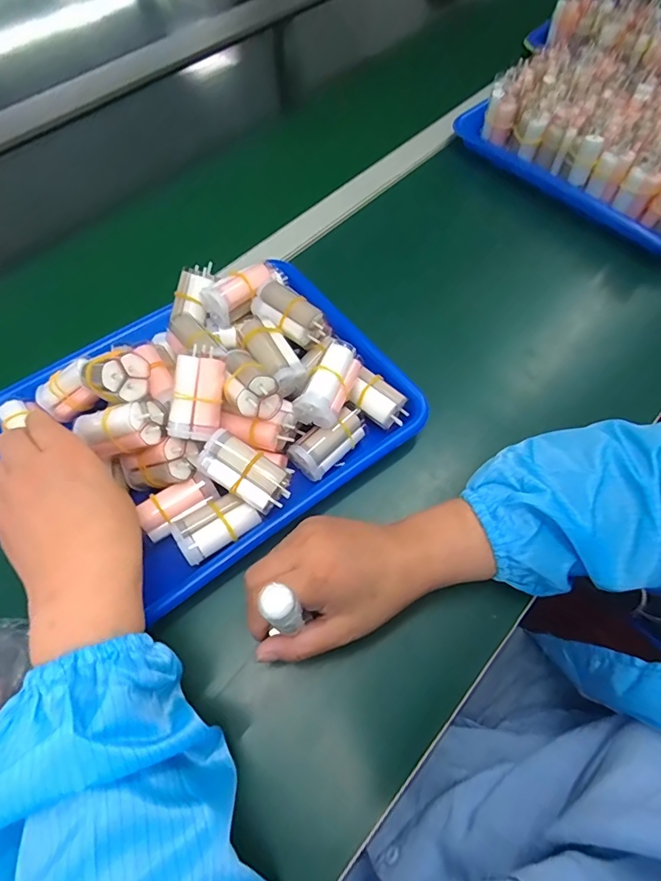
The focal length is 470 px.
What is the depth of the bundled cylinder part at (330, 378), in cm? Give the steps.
Edges: (352, 348), (305, 424)
Real size ≈ 7.3 cm
Size in pixels = sqrt((352 - 305)^2 + (424 - 348)^2) = 89 px
Depth = focal length * real size / size in pixels = 470 * 7.3 / 89 = 38.6 cm
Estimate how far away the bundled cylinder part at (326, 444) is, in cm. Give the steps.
Edges: (297, 468), (357, 411)
Real size ≈ 7.0 cm
Size in pixels = sqrt((357 - 297)^2 + (468 - 411)^2) = 83 px
Depth = focal length * real size / size in pixels = 470 * 7.0 / 83 = 39.6 cm
